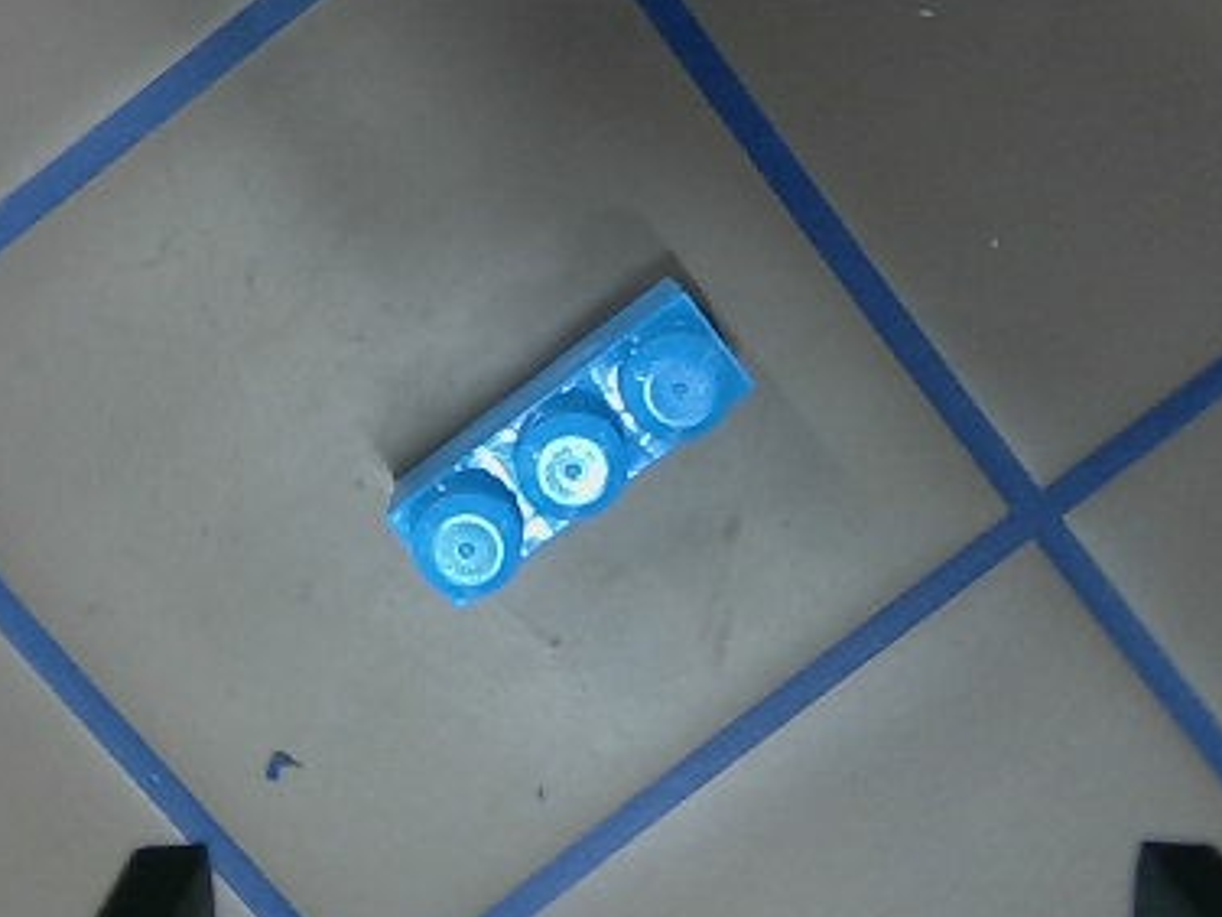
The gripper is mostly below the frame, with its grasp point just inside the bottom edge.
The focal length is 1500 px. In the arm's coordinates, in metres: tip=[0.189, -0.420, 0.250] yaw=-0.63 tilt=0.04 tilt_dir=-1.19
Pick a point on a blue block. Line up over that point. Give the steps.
Blue block: at (654, 378)
Spot straight below the gripper: (584, 445)
Gap right in the image: about 0.018 m
Gap up in the image: about 0.017 m
Image right, in the arm's axes = (cos(yaw), sin(yaw)) = (cos(-0.63), sin(-0.63)) = (0.808, -0.589)
Image up, in the arm's axes = (-sin(yaw), cos(yaw)) = (0.589, 0.808)
Move = gap right * image right + gap up * image up = 0.018 * (0.808, -0.589) + 0.017 * (0.589, 0.808) = (0.025, 0.003) m
Target = tip + move = (0.189, -0.420) + (0.025, 0.003) = (0.214, -0.417) m
Length of the move = sqrt(0.025^2 + 0.003^2) = 0.025 m
Lined up before the move (within 0.02 m)? 0.025 >= 0.02, so no
